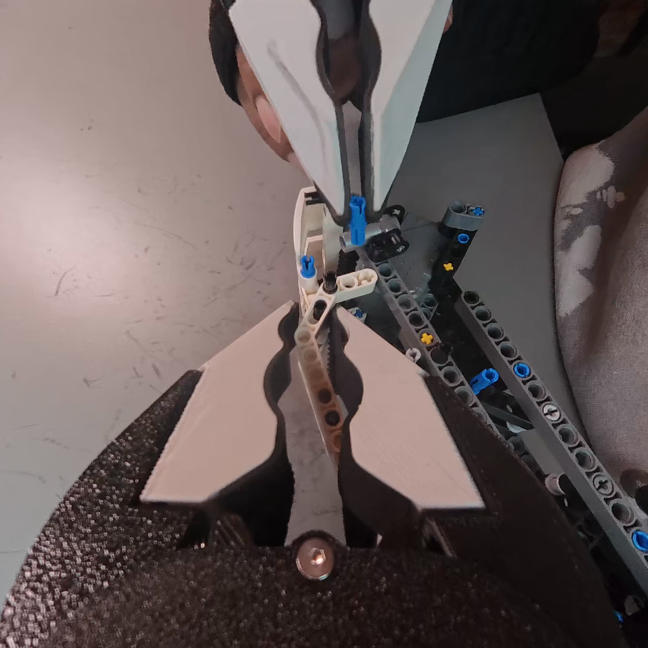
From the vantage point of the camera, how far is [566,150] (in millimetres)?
256

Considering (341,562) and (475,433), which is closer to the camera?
(341,562)

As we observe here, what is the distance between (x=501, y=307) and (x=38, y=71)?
0.370 metres

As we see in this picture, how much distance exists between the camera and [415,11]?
93mm

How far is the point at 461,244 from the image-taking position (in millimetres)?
141

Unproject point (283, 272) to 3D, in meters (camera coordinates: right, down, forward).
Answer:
(-0.025, -0.030, 0.203)

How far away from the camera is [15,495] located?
15.8 cm

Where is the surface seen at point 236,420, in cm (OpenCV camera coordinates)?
(-2.1, 2.3, 7.9)

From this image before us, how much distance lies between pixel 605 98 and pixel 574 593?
43.0cm

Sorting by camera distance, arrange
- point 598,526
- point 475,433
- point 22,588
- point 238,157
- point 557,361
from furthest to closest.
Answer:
point 238,157 → point 557,361 → point 598,526 → point 475,433 → point 22,588

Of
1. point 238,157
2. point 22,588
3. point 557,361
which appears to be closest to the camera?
point 22,588

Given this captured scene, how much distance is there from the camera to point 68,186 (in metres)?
0.223

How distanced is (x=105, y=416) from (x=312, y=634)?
0.572 feet

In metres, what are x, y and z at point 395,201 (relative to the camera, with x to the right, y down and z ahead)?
(0.045, -0.077, 0.220)

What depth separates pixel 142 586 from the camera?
4.5 cm

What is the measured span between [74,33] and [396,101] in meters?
0.326

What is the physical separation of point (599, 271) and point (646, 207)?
0.035 meters

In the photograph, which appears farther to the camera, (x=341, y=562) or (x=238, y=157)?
(x=238, y=157)

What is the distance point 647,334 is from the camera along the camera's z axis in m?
0.154

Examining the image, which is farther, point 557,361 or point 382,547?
point 557,361

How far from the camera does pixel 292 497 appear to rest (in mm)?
160

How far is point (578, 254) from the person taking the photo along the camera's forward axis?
192mm
